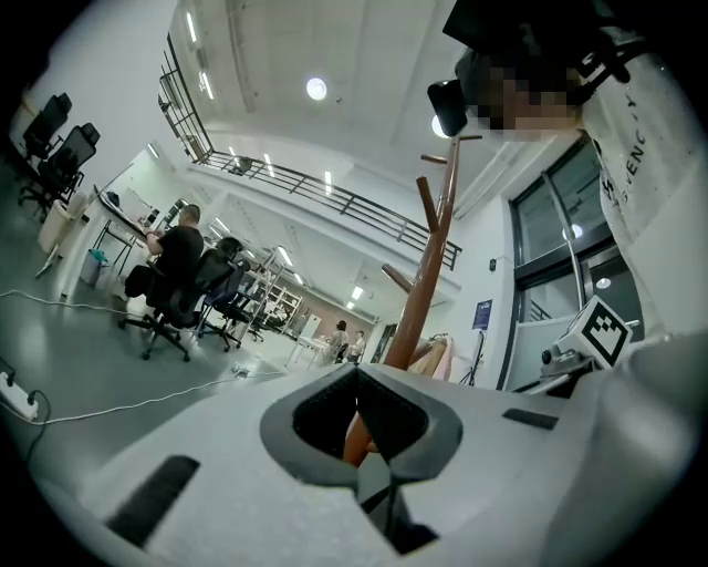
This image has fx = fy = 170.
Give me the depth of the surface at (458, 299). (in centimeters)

Looks like 282.9 cm.

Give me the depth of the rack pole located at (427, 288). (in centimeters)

Looks like 21.8 cm.

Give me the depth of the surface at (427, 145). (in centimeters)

Looks like 303.8 cm.

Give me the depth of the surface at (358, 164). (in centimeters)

Looks like 409.2 cm.

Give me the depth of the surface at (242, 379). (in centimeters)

Looks like 148.4 cm.

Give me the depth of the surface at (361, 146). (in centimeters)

Looks like 367.0 cm.

